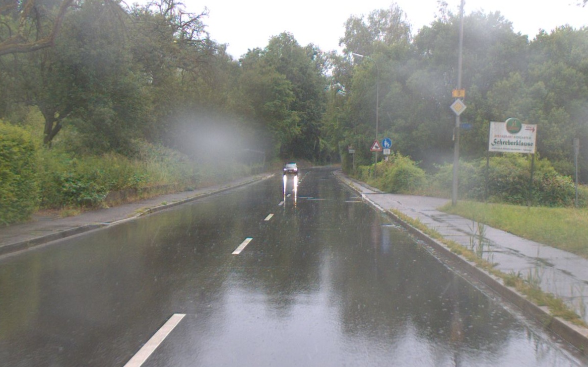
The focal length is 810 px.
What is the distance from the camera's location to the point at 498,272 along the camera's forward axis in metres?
10.8

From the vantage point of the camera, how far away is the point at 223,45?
50076mm

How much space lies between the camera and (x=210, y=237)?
57017mm

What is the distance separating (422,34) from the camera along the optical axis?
73.8 metres

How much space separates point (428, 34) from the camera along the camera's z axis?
73203mm

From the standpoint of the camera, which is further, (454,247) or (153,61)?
(153,61)

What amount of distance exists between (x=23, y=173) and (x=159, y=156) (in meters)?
24.2

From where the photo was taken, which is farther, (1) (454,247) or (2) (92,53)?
(2) (92,53)

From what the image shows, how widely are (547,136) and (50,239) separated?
5175cm

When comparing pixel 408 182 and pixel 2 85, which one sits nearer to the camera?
pixel 2 85

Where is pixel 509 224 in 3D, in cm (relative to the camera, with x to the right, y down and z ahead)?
(503, 91, 1878)

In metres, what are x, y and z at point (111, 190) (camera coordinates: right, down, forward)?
(-6.03, 0.22, 27.21)

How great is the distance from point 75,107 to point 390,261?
73.9 feet

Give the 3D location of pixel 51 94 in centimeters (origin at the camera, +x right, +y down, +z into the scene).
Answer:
(-953, -336, 3246)

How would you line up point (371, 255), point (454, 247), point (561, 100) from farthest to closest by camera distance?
1. point (561, 100)
2. point (371, 255)
3. point (454, 247)

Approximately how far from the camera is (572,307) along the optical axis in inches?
307

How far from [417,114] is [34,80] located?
1696 inches

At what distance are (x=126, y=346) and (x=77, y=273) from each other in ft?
86.7

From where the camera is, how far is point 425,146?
7023 cm

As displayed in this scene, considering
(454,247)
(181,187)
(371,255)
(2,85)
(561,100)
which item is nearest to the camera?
(454,247)

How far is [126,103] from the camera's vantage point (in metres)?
33.2

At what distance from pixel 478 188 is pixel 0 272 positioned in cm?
2590

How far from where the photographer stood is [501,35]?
6856cm
